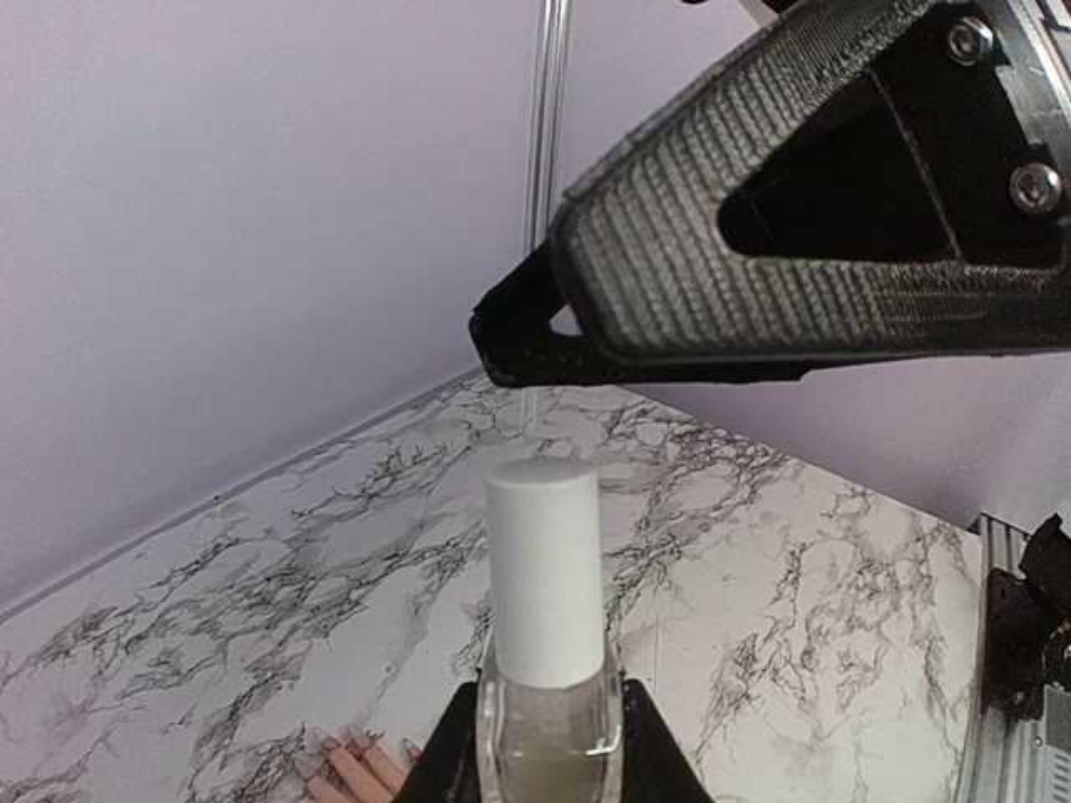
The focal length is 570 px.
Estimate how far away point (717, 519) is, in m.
0.56
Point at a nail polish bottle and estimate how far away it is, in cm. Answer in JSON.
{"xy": [548, 706], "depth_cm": 7.3}
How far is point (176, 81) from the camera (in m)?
0.37
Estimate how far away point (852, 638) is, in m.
0.42
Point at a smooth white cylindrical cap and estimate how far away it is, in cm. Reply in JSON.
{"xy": [544, 544], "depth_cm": 7.0}
